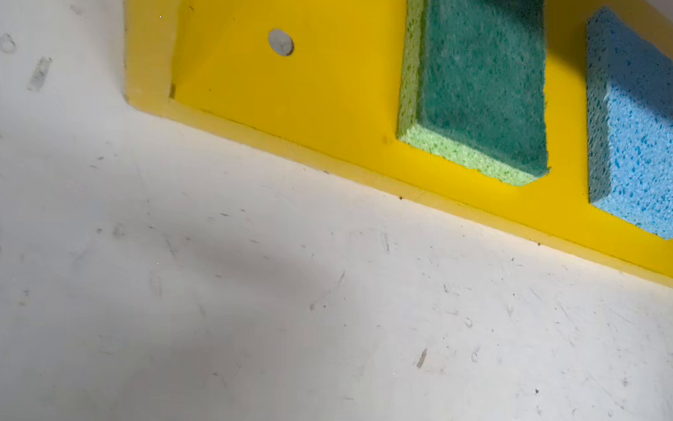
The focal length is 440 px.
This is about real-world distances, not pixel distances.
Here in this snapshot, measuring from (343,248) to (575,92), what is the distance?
6.82 inches

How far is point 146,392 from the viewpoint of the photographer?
0.138 meters

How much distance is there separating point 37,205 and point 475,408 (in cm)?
17.2

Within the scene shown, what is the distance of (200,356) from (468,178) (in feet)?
0.427

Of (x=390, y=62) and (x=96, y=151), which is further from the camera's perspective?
(x=390, y=62)

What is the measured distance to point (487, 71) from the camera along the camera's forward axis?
194mm

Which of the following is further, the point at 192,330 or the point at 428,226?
the point at 428,226

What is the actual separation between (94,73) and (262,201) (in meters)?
0.064

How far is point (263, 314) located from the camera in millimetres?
159

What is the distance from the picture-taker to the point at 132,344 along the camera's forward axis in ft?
0.463

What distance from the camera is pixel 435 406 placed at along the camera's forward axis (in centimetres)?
17.2

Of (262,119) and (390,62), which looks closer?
(262,119)

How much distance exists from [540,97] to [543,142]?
0.023 m

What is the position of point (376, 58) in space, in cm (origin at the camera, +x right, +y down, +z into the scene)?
(1.8, -5.9, 19.7)

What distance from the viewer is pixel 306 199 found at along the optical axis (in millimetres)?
179

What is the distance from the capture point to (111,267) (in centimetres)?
14.6

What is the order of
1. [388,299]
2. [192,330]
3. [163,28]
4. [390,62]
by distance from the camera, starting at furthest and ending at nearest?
[390,62]
[388,299]
[192,330]
[163,28]

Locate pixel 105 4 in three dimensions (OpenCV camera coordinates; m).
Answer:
(-0.076, -0.063, 0.171)

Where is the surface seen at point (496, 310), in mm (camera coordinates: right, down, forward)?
(77, 45, 200)

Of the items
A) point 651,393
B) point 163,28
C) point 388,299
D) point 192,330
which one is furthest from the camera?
point 651,393

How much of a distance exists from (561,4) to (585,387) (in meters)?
0.211

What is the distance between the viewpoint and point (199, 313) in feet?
0.496

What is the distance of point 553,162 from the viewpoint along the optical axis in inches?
8.94
